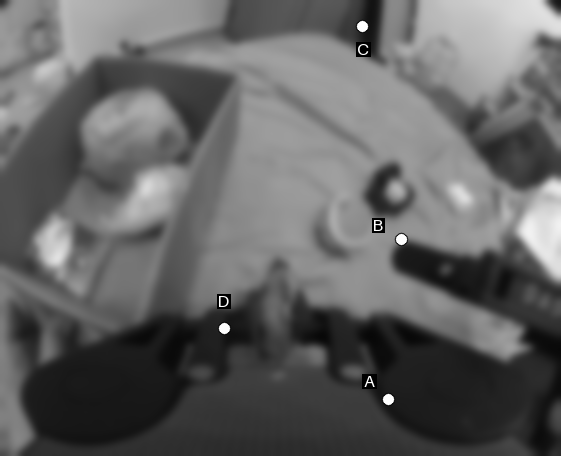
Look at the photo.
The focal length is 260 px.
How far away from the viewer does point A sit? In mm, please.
48 mm
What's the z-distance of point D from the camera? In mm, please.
85 mm
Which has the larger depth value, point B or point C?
Point C
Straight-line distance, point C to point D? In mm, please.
808 mm
